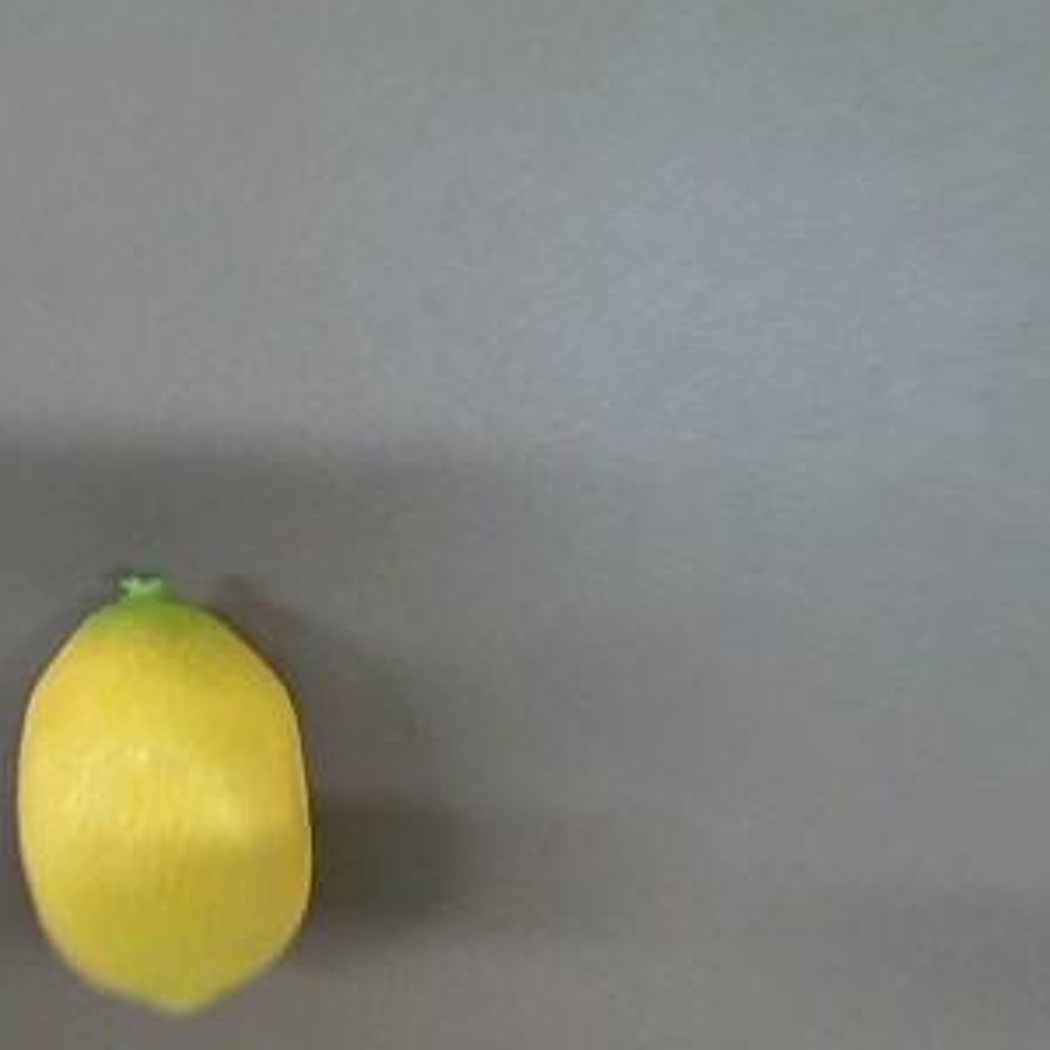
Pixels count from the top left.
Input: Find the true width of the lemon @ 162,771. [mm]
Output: 59
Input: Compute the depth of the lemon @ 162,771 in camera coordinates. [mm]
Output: 269
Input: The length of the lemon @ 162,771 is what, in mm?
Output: 93
